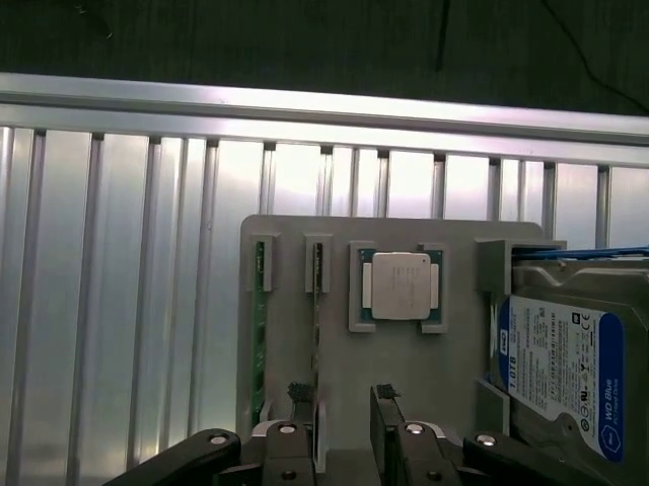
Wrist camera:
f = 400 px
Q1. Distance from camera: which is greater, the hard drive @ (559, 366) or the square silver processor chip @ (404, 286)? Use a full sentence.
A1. Of the hard drive @ (559, 366) and the square silver processor chip @ (404, 286), the more distant from the viewpoint is the square silver processor chip.

